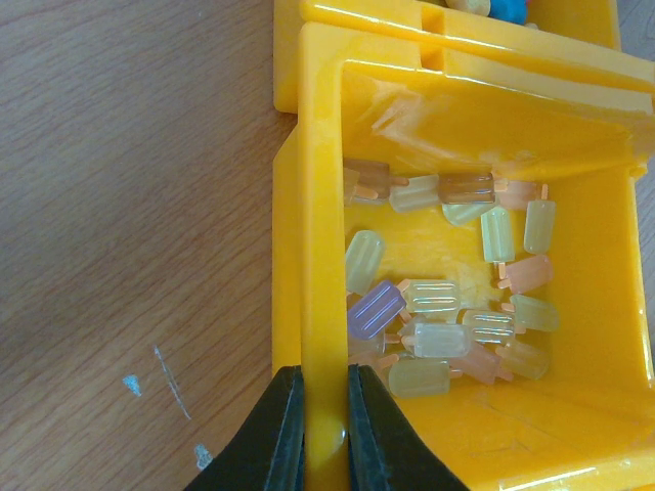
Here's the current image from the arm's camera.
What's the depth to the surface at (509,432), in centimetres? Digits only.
13.9
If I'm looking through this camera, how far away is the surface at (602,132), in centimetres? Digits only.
14.7
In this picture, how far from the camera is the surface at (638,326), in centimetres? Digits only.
16.9
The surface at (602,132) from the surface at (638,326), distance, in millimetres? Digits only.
86
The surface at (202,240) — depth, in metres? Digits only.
0.155
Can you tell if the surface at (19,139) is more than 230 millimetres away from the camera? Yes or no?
No
